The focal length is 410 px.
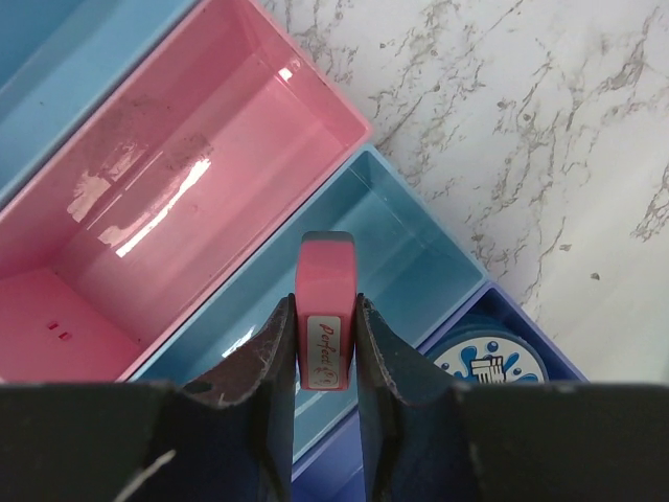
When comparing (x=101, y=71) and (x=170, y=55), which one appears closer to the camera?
(x=170, y=55)

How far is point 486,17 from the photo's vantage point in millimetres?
217

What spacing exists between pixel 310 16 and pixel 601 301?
0.780ft

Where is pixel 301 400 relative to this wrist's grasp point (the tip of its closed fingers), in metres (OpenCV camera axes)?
(-0.014, 0.055, 0.058)

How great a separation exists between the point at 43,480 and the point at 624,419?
4.4 cm

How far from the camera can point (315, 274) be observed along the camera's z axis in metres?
0.127

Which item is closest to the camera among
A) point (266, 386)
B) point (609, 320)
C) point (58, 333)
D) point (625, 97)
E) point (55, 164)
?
point (266, 386)

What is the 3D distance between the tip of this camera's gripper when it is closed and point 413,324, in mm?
49

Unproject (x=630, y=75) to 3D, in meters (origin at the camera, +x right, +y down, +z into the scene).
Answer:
(0.169, -0.100, 0.229)

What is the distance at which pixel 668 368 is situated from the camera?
262mm

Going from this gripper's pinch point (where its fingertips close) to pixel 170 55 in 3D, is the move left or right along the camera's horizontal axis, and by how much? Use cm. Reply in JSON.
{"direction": "left", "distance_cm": 5.6}

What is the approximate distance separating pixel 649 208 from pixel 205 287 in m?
0.265

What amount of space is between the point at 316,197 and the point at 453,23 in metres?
0.139

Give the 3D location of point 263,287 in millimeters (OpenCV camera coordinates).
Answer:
(-38, 20, 227)

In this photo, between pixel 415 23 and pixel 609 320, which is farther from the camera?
pixel 609 320

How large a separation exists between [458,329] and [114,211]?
0.181m

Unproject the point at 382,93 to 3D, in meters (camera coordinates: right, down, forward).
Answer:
(0.027, -0.085, 0.219)

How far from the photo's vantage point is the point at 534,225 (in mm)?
239

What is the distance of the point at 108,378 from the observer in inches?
7.45

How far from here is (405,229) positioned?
0.228 metres

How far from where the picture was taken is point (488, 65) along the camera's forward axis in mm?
221

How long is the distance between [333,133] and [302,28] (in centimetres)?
5.7

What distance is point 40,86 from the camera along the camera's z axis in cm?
20.1

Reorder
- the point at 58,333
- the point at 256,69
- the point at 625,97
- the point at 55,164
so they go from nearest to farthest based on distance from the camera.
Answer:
the point at 55,164 → the point at 58,333 → the point at 256,69 → the point at 625,97

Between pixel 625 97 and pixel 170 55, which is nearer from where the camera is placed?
pixel 170 55

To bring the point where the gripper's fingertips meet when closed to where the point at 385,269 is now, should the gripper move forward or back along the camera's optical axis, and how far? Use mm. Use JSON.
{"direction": "forward", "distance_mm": 83}

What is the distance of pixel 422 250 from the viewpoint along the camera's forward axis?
228 millimetres
